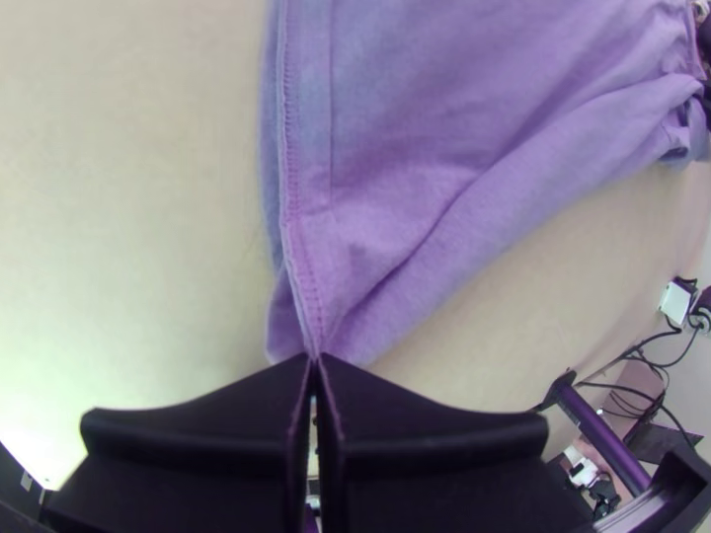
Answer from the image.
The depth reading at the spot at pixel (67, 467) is 182 millimeters.
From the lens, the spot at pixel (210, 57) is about 119 millimeters away.
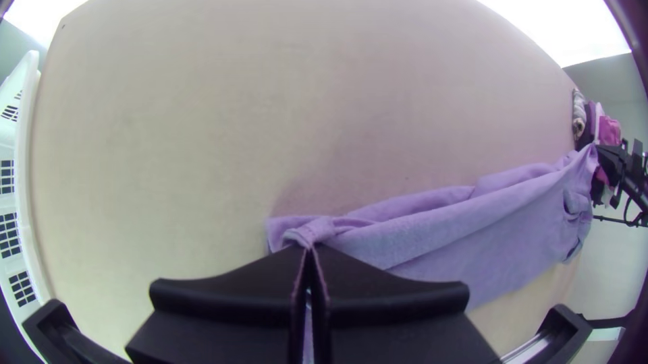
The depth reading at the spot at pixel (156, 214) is 145 millimeters.
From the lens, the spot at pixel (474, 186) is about 178 millimeters away.
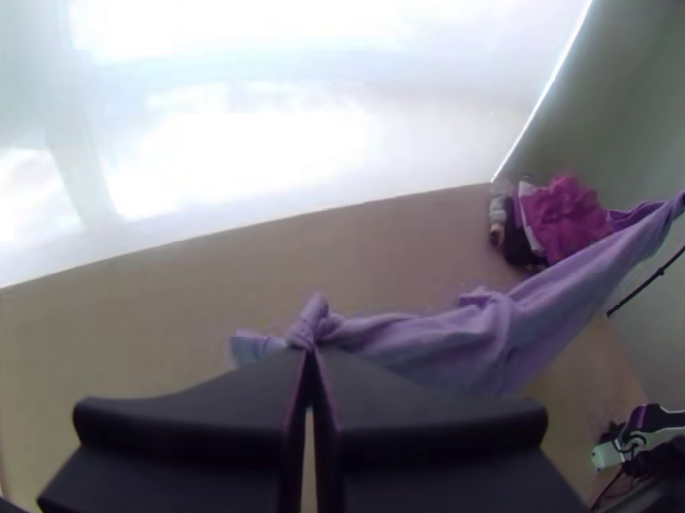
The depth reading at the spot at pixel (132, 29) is 367 millimeters.
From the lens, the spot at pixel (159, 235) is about 753 millimeters away.
